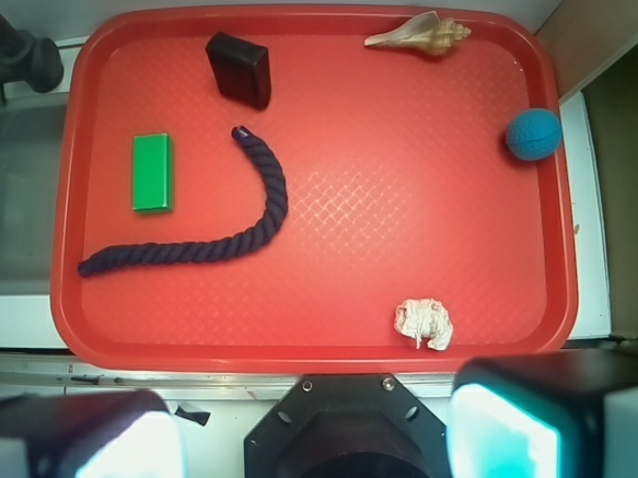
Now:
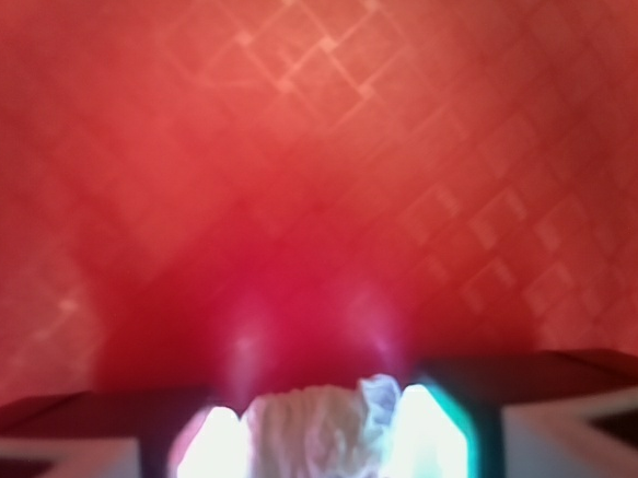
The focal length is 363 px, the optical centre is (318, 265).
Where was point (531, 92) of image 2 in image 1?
[459, 247]
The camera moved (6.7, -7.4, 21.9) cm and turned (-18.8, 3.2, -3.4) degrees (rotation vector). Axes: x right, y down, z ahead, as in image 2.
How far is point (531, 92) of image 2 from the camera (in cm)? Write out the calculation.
Same point in image 1: (459, 247)
Lens distortion: too large to triangulate
Estimated depth ≈ 5.4 cm
